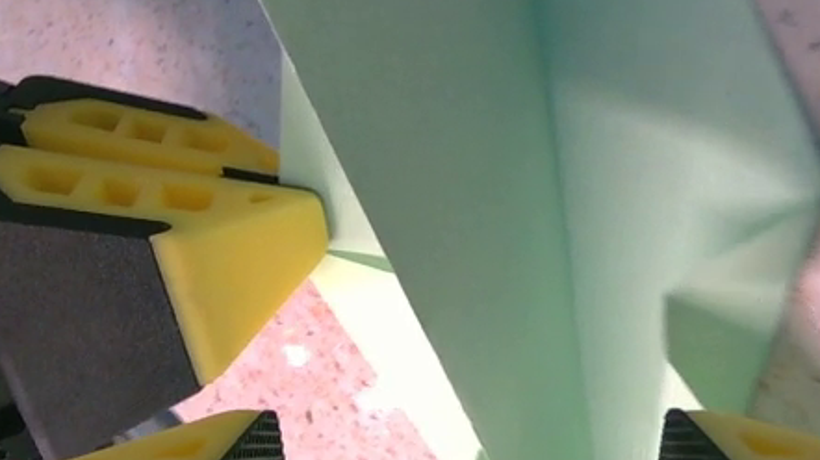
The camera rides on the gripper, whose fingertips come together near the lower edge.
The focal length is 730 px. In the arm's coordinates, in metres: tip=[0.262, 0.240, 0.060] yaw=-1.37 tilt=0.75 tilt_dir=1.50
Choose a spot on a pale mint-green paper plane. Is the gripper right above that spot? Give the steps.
Pale mint-green paper plane: at (542, 117)
Where the gripper would land: (671, 303)
Error right in the image ≈ -0.025 m
Error up in the image ≈ 0.032 m
Image right, in the arm's axes = (cos(yaw), sin(yaw)) = (cos(-1.37), sin(-1.37)) = (0.199, -0.980)
Image up, in the arm's axes = (-sin(yaw), cos(yaw)) = (0.980, 0.199)
Move = error right × image right + error up × image up = -0.025 × (0.199, -0.980) + 0.032 × (0.980, 0.199) = (0.026, 0.031) m
Target = tip + move = (0.262, 0.240) + (0.026, 0.031) = (0.288, 0.271) m
Distance to move = √(0.026² + 0.031²) = 0.040 m
Lined up (within 0.02 m)? 0.040 ≥ 0.02, so no
